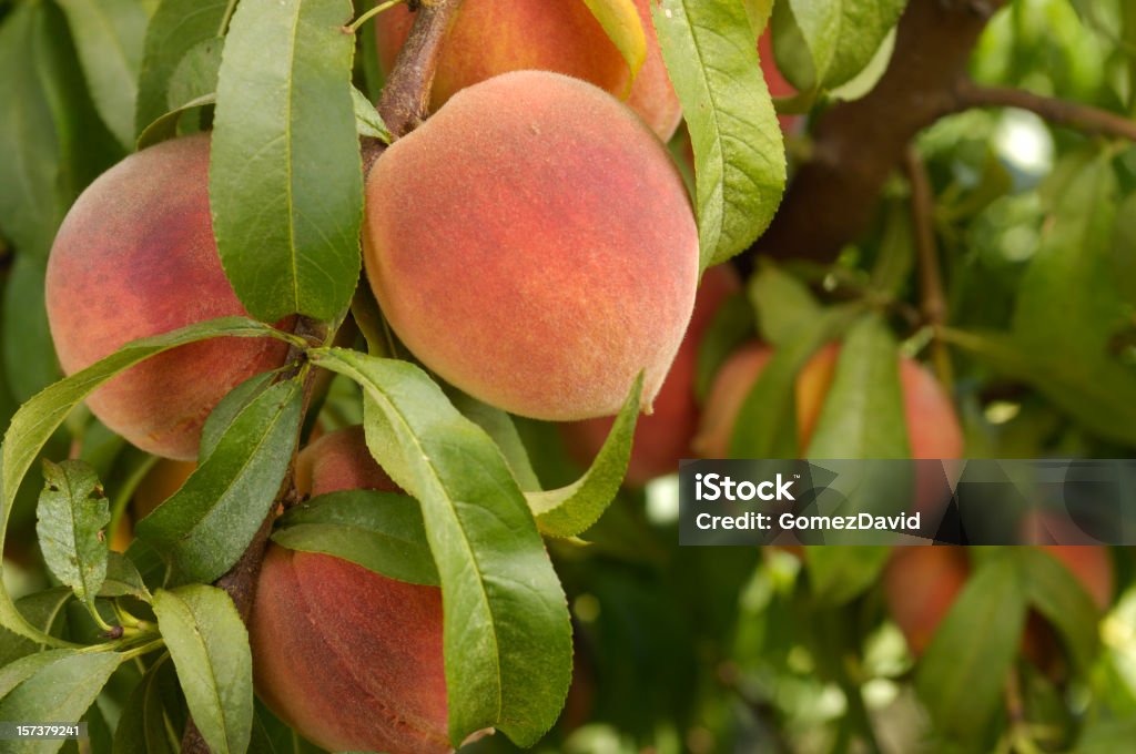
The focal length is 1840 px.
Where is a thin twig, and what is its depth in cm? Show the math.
Location: (929, 263)
Edges: (912, 146), (949, 391)
Span in pixels = sqrt((949 - 912)^2 + (391 - 146)^2) = 248 px
True span ≈ 10.1 cm
Depth = focal length * true span / span in pixels = 1840 * 10.1 / 248 = 74.9 cm
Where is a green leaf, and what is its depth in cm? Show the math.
Location: (229, 488)
Edges: (176, 568), (298, 384)
Span in pixels = sqrt((298 - 176)^2 + (568 - 384)^2) = 221 px
True span ≈ 4.8 cm
Depth = focal length * true span / span in pixels = 1840 * 4.8 / 221 = 40.0 cm
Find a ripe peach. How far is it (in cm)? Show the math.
Location: (534, 247)
Edges: (438, 111), (650, 405)
Span in pixels = sqrt((650 - 438)^2 + (405 - 111)^2) = 362 px
True span ≈ 7.7 cm
Depth = focal length * true span / span in pixels = 1840 * 7.7 / 362 = 39.1 cm
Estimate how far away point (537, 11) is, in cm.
42.7
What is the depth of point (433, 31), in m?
0.425
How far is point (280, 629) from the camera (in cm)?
40.8
